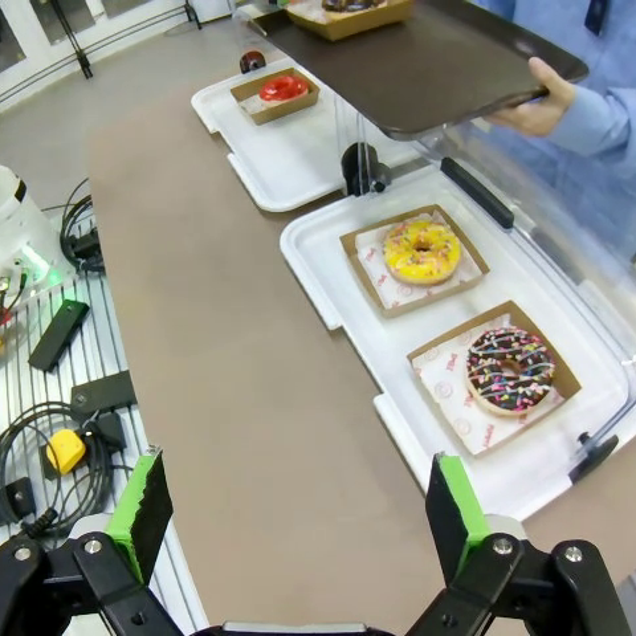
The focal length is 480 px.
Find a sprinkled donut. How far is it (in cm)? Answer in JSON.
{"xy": [509, 367], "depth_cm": 43.4}
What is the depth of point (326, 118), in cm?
78.4
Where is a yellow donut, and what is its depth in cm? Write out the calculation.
Position in the image: (422, 248)
Opposite edges: (384, 252), (460, 252)
Apparent size = 460 - 384 = 76 px
Physical size ~ 9.2 cm
Depth = focal length * physical size / apparent size = 480 * 9.2 / 76 = 58.1 cm
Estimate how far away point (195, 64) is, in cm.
285.6
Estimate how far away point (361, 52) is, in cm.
50.6
